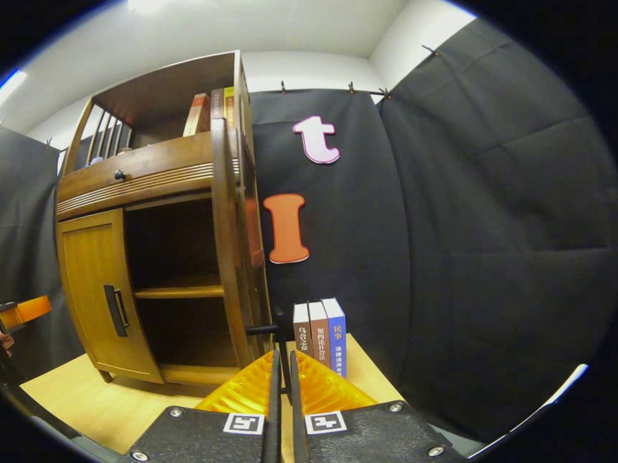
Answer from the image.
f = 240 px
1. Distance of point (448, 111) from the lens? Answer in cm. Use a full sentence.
In this image, the depth of point (448, 111) is roughly 72.0 centimetres.
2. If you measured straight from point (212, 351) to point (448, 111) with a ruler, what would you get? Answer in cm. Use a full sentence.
The 3D distance between point (212, 351) and point (448, 111) comes to 141.0 centimetres.
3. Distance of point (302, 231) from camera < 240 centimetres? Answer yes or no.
yes
